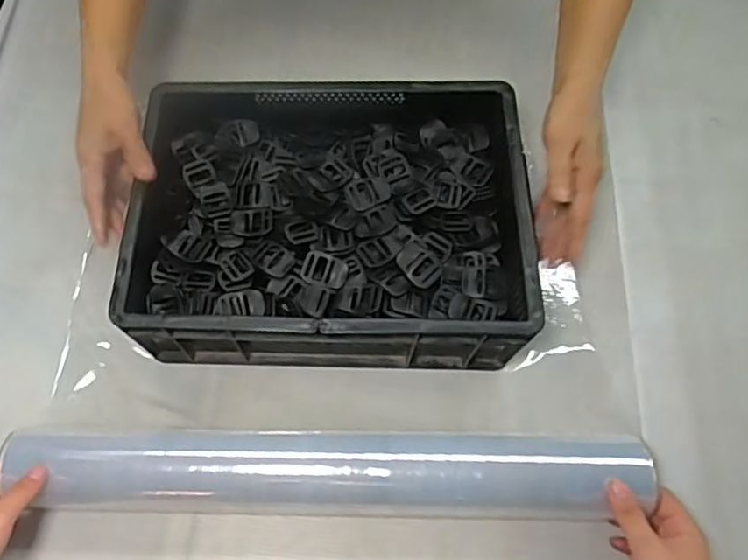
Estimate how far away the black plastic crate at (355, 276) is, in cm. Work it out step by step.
Endpoints: (122, 235), (536, 235)
Actual size ≈ 38.4 cm
Apparent size = 536 − 122 = 414 px
Focal length ≈ 610 px
Distance = focal length × actual size / apparent size = 610 × 38.4 / 414 = 56.6 cm
